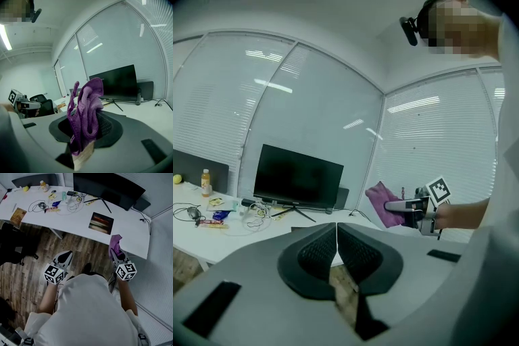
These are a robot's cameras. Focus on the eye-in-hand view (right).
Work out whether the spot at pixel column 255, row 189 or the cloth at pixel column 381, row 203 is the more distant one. the spot at pixel column 255, row 189
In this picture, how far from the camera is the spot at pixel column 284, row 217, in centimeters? 60.4 centimeters
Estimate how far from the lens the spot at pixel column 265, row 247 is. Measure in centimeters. 4.5 centimeters
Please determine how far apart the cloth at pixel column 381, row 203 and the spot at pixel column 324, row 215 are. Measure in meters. 0.694 meters
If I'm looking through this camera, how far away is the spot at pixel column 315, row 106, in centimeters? 80.8 centimeters
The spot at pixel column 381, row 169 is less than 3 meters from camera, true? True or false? true
